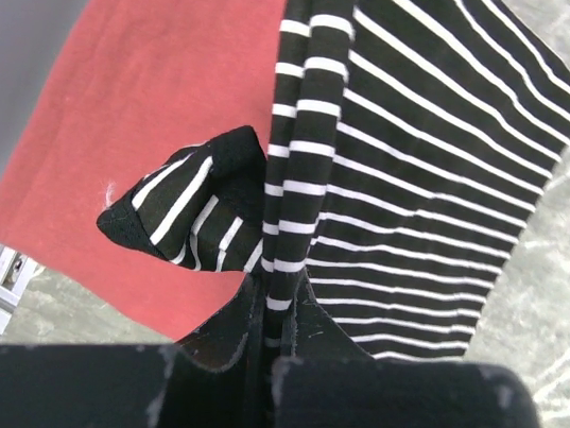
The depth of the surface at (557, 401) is 29.2 cm.
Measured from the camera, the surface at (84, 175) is 23.8 cm away.
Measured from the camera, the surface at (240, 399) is 5.2 cm away.
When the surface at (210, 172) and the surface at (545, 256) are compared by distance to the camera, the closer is the surface at (210, 172).
